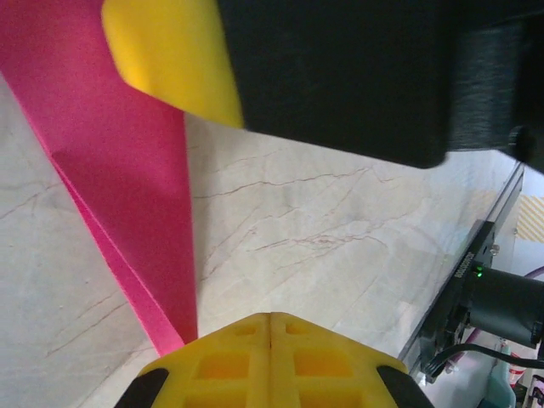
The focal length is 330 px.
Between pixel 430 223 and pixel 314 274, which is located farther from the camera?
pixel 430 223

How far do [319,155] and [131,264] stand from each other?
84mm

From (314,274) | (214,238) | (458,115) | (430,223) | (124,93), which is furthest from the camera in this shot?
(430,223)

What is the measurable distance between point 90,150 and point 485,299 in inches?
13.93

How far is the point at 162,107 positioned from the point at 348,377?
0.073 meters

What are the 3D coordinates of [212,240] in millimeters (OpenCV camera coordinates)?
(-17, 11, 105)

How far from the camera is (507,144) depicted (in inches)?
2.24

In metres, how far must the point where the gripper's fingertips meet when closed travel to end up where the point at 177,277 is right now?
0.030

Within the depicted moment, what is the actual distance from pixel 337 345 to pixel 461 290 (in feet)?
1.010

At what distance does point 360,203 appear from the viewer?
0.169 meters

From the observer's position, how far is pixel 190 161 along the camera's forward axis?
9.4 cm

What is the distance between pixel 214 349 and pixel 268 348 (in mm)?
11

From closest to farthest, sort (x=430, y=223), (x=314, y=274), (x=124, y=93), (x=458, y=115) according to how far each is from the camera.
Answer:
(x=458, y=115) < (x=124, y=93) < (x=314, y=274) < (x=430, y=223)

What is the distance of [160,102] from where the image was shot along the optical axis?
0.082m

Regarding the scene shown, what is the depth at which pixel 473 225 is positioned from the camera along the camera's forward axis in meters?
0.356

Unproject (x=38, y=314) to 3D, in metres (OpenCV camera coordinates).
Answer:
(-0.051, 0.024, 0.073)

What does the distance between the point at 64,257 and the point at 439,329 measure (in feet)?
1.008

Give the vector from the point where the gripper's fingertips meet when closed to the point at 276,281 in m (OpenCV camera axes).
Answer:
(0.003, -0.005, 0.039)

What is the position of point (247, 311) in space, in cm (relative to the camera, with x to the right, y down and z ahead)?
(-0.7, 3.9, 12.2)

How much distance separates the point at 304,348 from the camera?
0.071 m

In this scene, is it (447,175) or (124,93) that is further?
(447,175)

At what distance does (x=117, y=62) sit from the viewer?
0.072 m

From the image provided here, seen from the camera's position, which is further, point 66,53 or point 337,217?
point 337,217

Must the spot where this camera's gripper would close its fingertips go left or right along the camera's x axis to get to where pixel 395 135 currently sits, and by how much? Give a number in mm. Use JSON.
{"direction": "right", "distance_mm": 19}

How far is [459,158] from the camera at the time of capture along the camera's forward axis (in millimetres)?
280

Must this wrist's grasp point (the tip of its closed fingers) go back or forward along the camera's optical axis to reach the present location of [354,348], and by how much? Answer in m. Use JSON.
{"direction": "back", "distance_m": 0.023}

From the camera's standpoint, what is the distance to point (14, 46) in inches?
2.43
